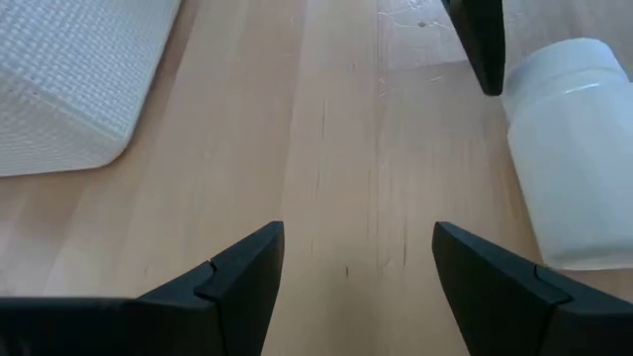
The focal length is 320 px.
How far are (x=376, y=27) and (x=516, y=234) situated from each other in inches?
5.38

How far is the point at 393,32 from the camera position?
18.3 cm

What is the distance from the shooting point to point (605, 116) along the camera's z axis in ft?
0.324

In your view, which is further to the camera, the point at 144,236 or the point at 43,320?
the point at 144,236

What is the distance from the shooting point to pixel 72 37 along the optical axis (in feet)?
0.543

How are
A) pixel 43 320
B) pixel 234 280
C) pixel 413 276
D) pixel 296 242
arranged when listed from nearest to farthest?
pixel 43 320 < pixel 234 280 < pixel 413 276 < pixel 296 242

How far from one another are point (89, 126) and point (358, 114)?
5.83 inches

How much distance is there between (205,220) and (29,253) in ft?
0.402

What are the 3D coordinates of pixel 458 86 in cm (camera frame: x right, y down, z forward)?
(6.9, -4.6, 15.7)

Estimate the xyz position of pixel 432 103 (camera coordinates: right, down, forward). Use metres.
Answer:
(0.056, -0.038, 0.157)

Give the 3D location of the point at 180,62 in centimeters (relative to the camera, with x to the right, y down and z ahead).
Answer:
(-9.9, -8.5, 22.8)

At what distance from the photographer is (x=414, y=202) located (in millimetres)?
140

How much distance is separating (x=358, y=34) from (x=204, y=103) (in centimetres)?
10.5

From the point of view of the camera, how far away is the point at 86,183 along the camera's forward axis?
0.204 meters

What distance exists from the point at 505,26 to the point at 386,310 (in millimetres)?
152

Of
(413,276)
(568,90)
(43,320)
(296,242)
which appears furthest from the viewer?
(296,242)

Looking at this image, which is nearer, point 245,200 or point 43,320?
point 43,320

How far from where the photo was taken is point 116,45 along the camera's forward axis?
19.2cm

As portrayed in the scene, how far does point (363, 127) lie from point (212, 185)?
0.087 meters

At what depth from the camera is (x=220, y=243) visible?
0.520 ft

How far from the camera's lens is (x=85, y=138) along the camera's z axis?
179 millimetres

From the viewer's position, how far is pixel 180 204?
176 millimetres

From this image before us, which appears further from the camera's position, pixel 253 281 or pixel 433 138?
pixel 433 138
